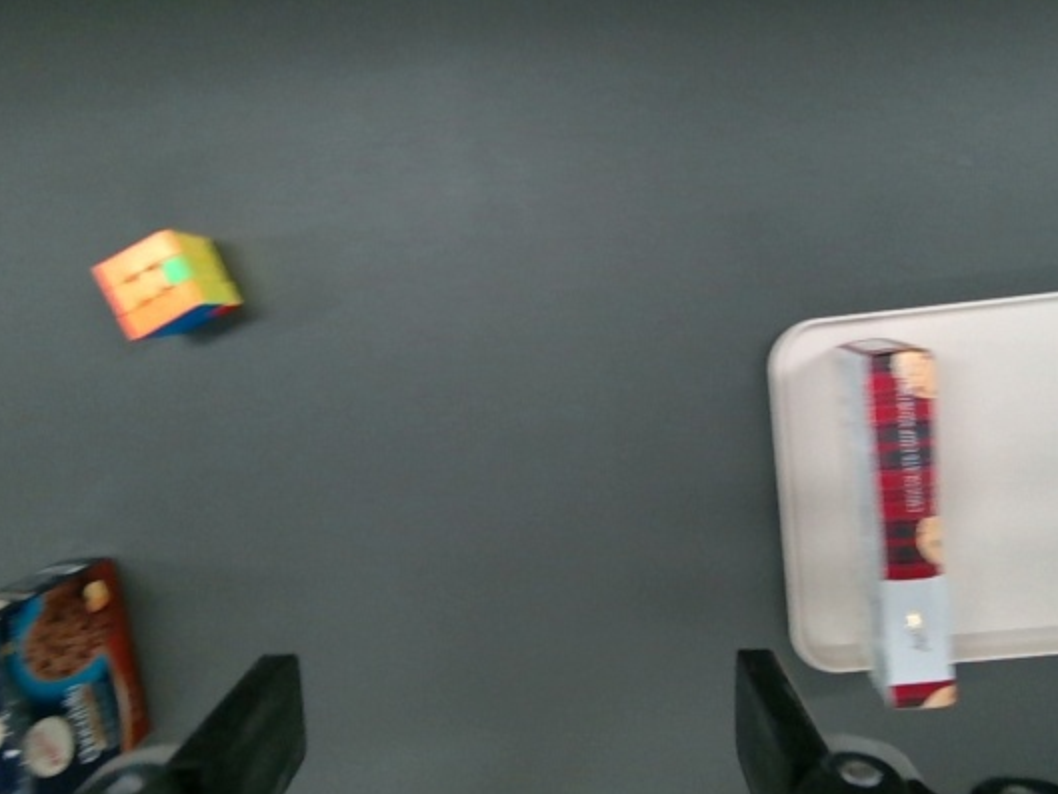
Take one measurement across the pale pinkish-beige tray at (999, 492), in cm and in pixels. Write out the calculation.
Real size: about 26.4 cm
Opposite edges: (983, 300), (1013, 657)
Size in the image = sqrt((1013 - 983)^2 + (657 - 300)^2) = 358 px
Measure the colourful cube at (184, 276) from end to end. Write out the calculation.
Real size: about 8.3 cm
Opposite edges: (115, 311), (222, 257)
Size in the image = sqrt((222 - 115)^2 + (311 - 257)^2) = 120 px
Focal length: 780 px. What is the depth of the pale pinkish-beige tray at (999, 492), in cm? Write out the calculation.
Depth = focal length * real size / size in the image = 780 * 26.4 / 358 = 57.5 cm
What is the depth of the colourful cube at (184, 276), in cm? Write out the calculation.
Depth = focal length * real size / size in the image = 780 * 8.3 / 120 = 54.0 cm
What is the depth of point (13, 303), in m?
0.590
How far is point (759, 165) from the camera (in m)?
0.541
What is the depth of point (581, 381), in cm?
56.9
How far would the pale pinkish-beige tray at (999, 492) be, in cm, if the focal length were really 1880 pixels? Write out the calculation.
Depth = focal length * real size / size in the image = 1880 * 26.4 / 358 = 138.6 cm
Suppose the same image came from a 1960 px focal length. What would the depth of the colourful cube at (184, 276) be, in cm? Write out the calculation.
Depth = focal length * real size / size in the image = 1960 * 8.3 / 120 = 135.6 cm
